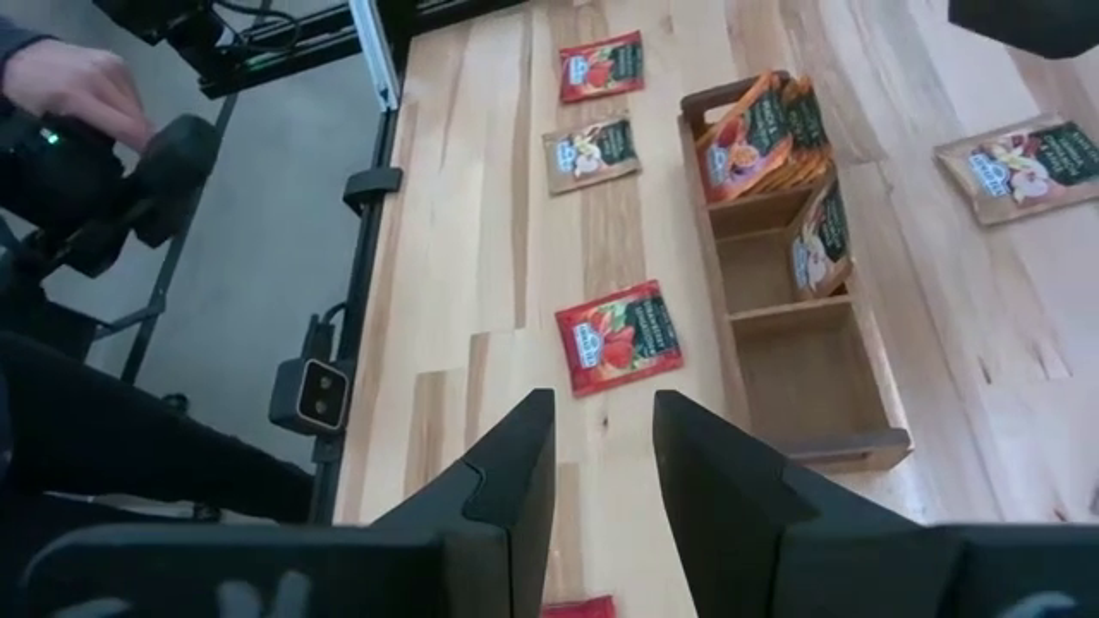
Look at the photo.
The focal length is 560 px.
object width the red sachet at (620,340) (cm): 7.3
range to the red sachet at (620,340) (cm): 37.4
